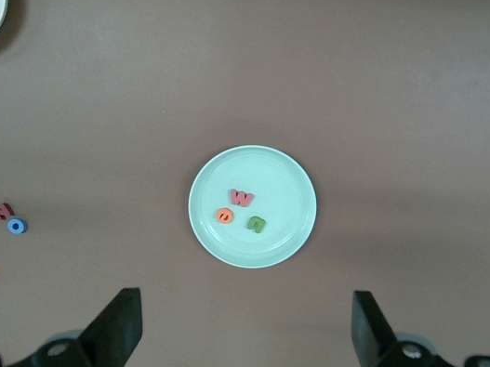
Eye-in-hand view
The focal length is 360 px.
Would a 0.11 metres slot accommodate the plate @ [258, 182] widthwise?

no

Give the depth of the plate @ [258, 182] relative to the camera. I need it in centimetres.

57.4 centimetres

